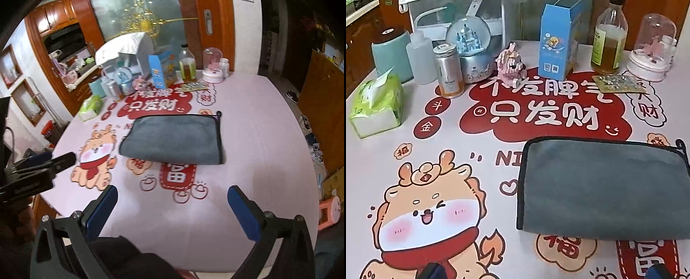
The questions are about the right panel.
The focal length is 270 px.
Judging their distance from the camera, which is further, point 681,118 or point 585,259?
point 681,118

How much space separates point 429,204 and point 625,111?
1.357ft

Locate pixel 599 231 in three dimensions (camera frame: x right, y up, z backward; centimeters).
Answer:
(10.5, -11.6, -31.4)

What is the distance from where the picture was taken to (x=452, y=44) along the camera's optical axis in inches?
20.05

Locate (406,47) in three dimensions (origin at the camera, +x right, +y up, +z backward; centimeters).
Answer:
(-26.2, 22.7, -56.0)

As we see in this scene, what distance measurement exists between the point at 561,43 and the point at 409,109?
34.9 centimetres

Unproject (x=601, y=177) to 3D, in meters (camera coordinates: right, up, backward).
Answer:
(0.126, -0.056, -0.385)

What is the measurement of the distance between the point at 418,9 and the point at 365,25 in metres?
1.360

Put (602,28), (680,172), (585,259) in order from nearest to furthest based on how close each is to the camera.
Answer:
(585,259), (680,172), (602,28)

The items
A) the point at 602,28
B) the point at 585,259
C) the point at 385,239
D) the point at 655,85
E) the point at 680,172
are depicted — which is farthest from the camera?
the point at 655,85

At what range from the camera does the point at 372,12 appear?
156.8cm

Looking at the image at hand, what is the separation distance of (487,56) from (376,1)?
66.00 inches

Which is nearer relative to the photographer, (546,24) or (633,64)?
(546,24)

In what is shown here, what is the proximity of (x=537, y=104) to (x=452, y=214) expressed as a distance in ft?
0.915

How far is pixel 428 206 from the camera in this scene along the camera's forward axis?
1.219ft

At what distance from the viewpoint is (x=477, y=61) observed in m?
0.559

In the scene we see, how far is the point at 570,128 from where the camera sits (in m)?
0.481

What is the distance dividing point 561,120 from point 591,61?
230 mm

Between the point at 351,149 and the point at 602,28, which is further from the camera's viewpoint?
the point at 602,28

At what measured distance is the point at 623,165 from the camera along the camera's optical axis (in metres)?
0.403

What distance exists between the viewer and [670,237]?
0.999 feet

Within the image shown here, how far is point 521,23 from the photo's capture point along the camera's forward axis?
78.8 centimetres

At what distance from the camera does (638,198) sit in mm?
353
